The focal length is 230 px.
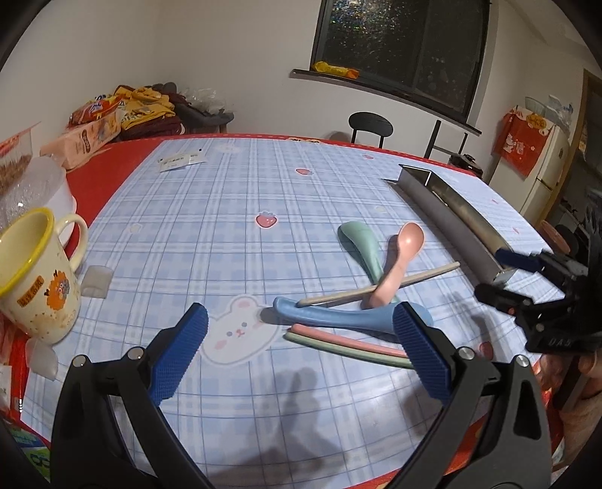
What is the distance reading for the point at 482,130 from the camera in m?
1.35

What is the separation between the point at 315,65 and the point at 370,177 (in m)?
1.00

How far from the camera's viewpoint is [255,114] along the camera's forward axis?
1.11 meters

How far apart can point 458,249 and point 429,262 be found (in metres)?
0.08

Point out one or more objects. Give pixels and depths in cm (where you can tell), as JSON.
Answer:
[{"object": "blue spoon", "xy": [339, 320], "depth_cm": 17.6}, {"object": "green chopstick", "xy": [350, 350], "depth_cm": 16.0}, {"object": "table", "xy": [226, 196], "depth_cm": 29.8}, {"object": "cream mug", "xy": [38, 275]}, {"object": "pink spoon", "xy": [395, 267], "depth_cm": 20.7}, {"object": "green spoon", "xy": [361, 245], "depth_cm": 24.0}]

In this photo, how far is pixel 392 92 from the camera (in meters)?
1.12

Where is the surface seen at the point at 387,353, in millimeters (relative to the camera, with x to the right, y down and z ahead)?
(69, 89, 159)

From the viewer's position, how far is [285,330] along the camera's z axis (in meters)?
0.17

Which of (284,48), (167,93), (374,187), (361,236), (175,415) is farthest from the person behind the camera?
(284,48)

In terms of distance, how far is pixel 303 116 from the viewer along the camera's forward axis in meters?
1.17

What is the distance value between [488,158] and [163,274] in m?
2.46

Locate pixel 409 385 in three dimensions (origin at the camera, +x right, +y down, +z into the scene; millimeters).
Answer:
(84, 112, 140)

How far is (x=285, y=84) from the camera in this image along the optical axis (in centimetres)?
102.6

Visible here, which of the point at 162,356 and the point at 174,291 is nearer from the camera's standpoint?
the point at 162,356

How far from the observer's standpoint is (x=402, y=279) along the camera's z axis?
0.20 metres

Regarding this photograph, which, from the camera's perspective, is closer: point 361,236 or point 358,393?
point 358,393

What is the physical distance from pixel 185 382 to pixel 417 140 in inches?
68.41

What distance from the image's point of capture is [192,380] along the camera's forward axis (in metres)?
0.12
